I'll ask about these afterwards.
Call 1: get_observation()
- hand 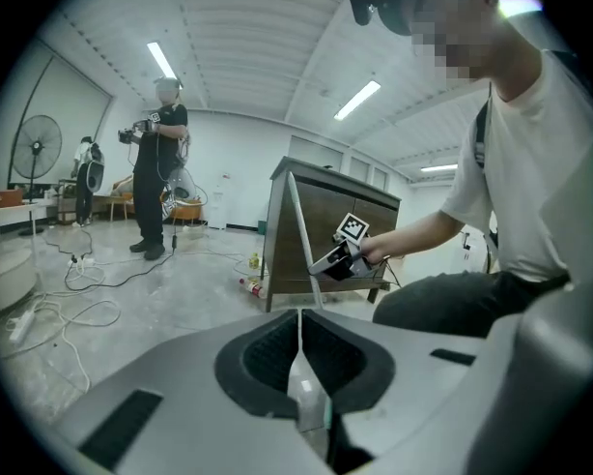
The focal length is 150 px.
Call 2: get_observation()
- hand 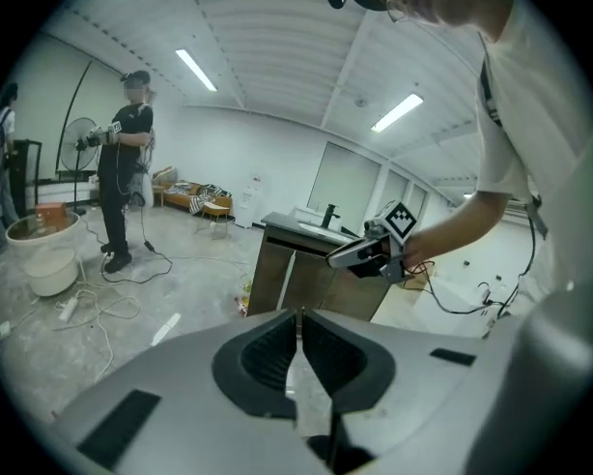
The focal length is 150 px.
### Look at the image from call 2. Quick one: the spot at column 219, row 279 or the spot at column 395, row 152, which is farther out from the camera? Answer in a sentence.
Of the spot at column 395, row 152 and the spot at column 219, row 279, the more remote from the camera is the spot at column 395, row 152.

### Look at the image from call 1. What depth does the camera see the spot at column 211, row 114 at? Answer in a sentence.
The spot at column 211, row 114 sits 261 cm from the camera.

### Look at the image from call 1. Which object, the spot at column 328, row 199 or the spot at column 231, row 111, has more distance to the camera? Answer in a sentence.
Of the two, the spot at column 328, row 199 and the spot at column 231, row 111, the farther is the spot at column 231, row 111.

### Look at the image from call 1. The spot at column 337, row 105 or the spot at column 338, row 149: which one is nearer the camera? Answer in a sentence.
Weighing the spot at column 337, row 105 against the spot at column 338, row 149 for camera distance, the nearer is the spot at column 337, row 105.

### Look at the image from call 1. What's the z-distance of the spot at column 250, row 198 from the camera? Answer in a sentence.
The range from the camera to the spot at column 250, row 198 is 332 cm.

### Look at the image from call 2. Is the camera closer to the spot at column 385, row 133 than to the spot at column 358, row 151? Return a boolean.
True

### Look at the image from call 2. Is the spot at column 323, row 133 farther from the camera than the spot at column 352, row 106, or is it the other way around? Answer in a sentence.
Of the spot at column 323, row 133 and the spot at column 352, row 106, the one sitting further away is the spot at column 323, row 133.

